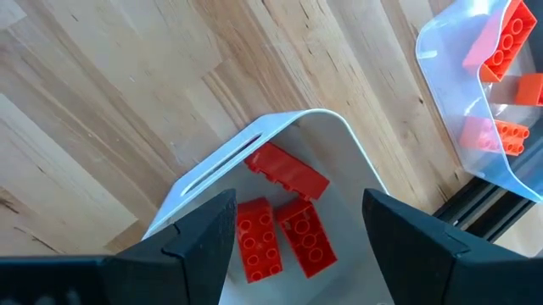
gripper advance to level with the red block near (297, 216)	10.3 cm
end effector advance needed to reach the white tray near (311, 132)	12.3 cm
wrist frame vert delta from the gripper's centerline to the red block near (297, 216)	Down by 7.6 cm
lateral move to align with the white tray near (311, 132)	Right by 1.8 cm
